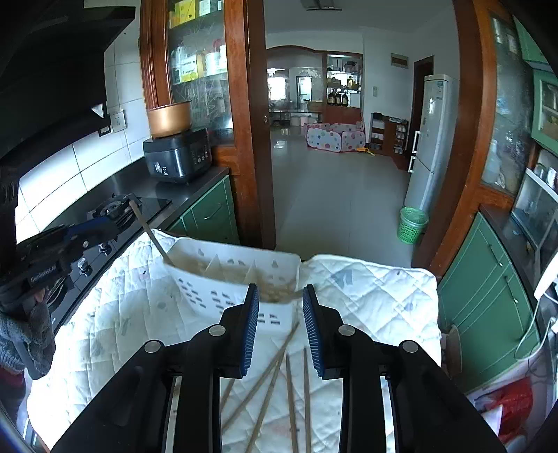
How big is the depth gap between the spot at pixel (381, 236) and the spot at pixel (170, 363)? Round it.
Roughly 170 cm.
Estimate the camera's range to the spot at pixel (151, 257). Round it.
Roughly 50 cm.
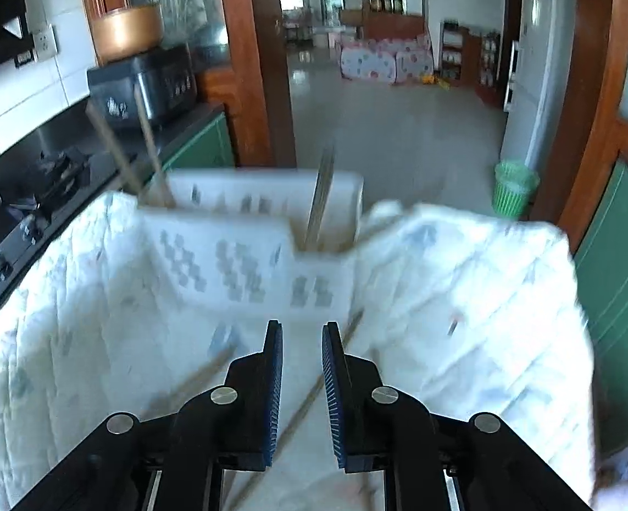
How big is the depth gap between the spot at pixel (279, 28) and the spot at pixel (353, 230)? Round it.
Roughly 72 cm.
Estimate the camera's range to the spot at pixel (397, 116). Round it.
Roughly 272 cm.
